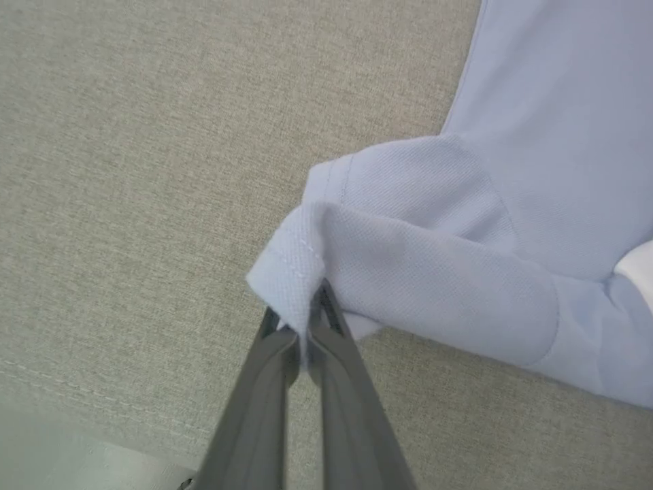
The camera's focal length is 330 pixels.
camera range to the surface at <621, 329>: 145 mm.
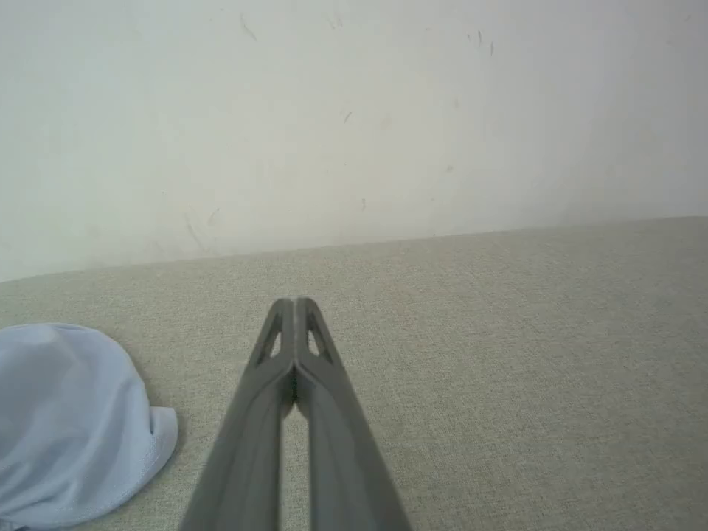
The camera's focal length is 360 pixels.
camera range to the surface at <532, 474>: 213 mm.
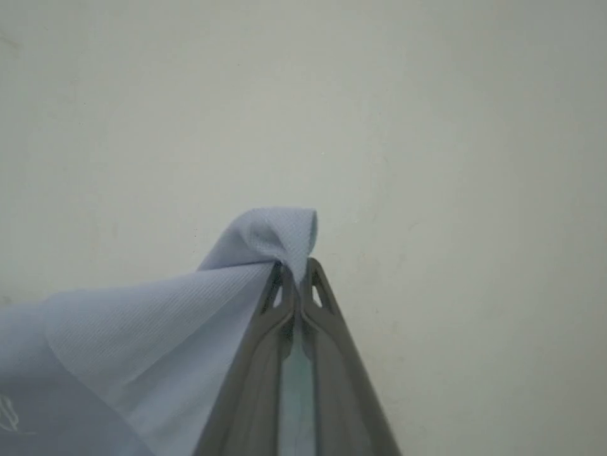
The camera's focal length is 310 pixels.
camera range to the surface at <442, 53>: 264 mm.
